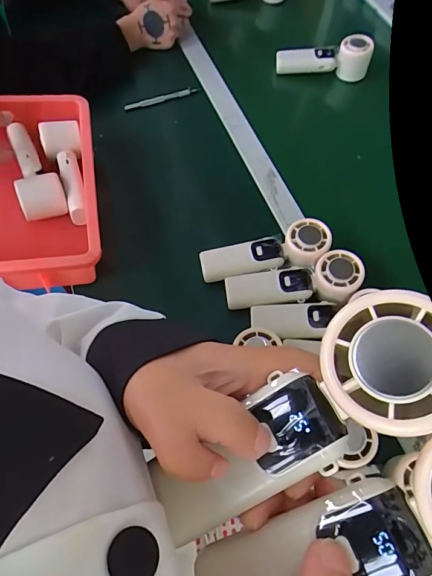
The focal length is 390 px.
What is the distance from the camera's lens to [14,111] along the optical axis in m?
0.541

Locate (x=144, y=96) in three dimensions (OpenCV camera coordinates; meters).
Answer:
(-0.122, -0.327, 0.660)

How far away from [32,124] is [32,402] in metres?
0.538

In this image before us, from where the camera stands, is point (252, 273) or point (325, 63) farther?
point (325, 63)

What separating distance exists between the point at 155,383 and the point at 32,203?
443 mm

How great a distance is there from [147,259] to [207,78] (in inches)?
12.79

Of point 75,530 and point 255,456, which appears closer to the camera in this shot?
point 75,530

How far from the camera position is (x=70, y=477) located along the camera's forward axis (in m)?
0.133

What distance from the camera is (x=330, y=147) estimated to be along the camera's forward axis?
33.40 inches

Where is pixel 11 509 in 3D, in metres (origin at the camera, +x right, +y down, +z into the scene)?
(-0.061, 0.066, 0.114)

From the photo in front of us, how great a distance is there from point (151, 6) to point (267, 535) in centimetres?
80.4

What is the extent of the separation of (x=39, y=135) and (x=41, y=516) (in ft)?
1.895

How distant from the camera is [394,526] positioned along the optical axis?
6.01 inches

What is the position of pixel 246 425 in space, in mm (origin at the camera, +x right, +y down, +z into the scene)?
(13, 58, 163)

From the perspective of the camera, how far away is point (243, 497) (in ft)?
0.577

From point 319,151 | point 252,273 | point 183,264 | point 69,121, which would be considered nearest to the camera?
point 252,273

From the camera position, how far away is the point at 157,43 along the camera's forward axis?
709 mm

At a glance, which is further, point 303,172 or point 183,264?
point 303,172

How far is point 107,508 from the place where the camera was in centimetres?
14.2

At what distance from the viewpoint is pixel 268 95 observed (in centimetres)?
74.5

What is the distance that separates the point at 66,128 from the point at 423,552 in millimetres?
622

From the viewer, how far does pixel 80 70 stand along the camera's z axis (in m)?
0.687

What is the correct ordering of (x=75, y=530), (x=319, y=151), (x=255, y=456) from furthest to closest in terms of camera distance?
1. (x=319, y=151)
2. (x=255, y=456)
3. (x=75, y=530)
